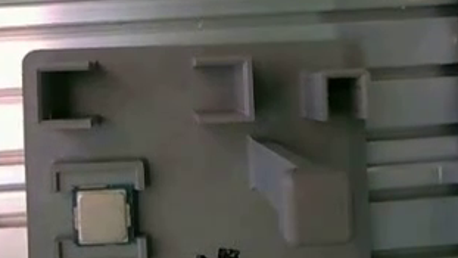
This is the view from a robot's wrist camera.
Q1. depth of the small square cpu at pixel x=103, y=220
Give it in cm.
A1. 35.5 cm

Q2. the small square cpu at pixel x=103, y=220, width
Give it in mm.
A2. 36 mm

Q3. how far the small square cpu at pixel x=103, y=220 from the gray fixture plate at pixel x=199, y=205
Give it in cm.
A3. 6.1 cm

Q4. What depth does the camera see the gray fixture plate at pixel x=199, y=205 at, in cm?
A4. 37.1 cm

